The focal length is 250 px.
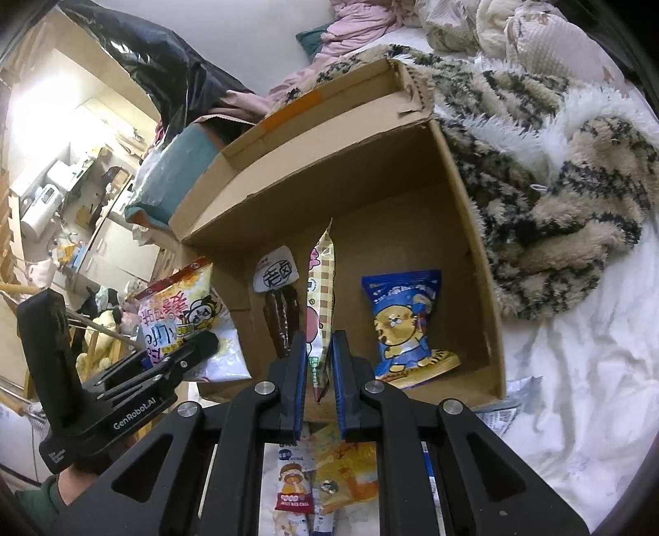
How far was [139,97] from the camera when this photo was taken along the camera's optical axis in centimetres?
104.0

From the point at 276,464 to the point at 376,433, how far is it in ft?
0.784

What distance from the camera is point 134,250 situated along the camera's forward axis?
2179mm

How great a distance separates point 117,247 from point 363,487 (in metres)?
2.827

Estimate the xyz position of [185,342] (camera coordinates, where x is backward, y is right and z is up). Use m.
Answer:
(-0.170, -0.102, -0.052)

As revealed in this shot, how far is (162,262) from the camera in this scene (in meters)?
2.329

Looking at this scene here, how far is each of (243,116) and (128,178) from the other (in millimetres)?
2491

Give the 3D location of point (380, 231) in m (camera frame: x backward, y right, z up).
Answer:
(-0.251, 0.062, 0.043)

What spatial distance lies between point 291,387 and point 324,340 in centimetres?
3.1

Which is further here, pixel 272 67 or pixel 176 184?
pixel 272 67

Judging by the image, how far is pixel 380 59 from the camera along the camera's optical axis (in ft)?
0.724

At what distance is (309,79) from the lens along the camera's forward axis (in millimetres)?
324

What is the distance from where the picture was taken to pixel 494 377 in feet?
0.411

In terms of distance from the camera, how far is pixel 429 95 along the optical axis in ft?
0.415

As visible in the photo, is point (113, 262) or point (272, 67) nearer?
point (272, 67)

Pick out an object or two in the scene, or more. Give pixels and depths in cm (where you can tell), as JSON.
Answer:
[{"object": "yellow packet", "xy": [350, 470], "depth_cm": 16.1}, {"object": "shaggy beige-and-black blanket", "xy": [556, 186]}, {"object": "slim checked snack packet", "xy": [322, 296], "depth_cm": 11.9}, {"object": "white bed sheet", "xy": [576, 412]}, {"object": "white label", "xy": [276, 269], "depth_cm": 30.7}, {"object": "yellow cartoon animal", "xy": [403, 326], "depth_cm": 18.8}]

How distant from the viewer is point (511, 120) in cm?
16.0

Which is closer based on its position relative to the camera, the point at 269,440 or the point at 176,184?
the point at 269,440
